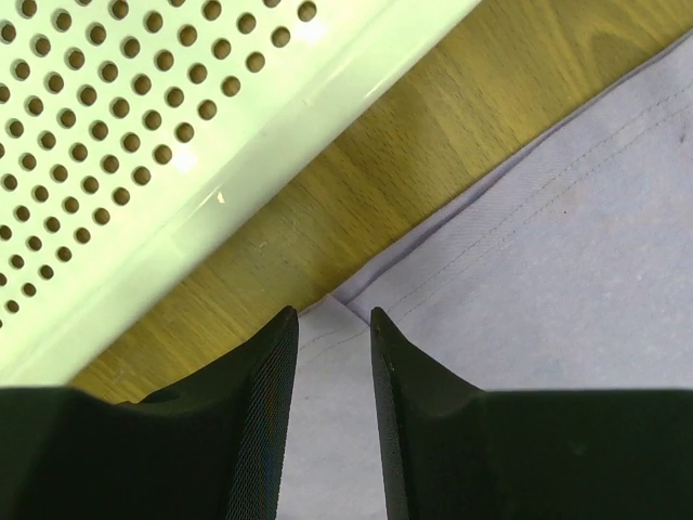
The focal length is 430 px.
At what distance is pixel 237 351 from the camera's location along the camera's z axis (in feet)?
0.334

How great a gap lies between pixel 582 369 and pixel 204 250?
16.4 cm

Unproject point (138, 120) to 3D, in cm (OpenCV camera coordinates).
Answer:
(-7.6, -5.2, 15.2)

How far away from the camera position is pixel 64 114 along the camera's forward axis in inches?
6.09

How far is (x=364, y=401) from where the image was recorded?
0.184 m

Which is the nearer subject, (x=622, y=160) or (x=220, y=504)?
(x=220, y=504)

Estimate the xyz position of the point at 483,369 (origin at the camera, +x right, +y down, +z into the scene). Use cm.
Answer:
(5.6, 4.4, 17.7)

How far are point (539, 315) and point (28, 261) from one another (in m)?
0.208

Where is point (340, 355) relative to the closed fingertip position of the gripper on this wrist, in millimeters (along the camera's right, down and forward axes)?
(3, 19, 29)

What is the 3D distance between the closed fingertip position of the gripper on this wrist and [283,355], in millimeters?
36

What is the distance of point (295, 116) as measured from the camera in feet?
0.229

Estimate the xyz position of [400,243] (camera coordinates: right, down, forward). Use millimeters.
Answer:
(20, -8, 164)

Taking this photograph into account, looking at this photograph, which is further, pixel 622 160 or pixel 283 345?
pixel 622 160

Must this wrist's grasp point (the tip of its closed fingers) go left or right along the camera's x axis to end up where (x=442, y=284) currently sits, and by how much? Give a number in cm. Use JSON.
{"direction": "right", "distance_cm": 4.3}

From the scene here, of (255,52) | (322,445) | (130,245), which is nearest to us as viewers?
(255,52)

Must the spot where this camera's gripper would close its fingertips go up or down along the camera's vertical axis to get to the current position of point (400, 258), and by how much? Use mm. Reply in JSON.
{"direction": "up", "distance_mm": 21}

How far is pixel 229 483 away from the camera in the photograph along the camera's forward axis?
0.222 feet

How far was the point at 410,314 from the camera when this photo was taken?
0.172 metres

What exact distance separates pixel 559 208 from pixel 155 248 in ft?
0.460

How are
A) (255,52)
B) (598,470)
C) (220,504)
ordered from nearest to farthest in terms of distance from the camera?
(598,470) → (220,504) → (255,52)

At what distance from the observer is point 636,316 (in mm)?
168

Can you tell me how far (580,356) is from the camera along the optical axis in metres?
0.174

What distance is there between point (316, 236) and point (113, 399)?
0.122m

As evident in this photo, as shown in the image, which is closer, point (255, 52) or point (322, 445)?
point (255, 52)

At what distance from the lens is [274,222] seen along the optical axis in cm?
16.5

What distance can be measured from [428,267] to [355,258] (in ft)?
0.094

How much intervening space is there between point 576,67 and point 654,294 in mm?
92
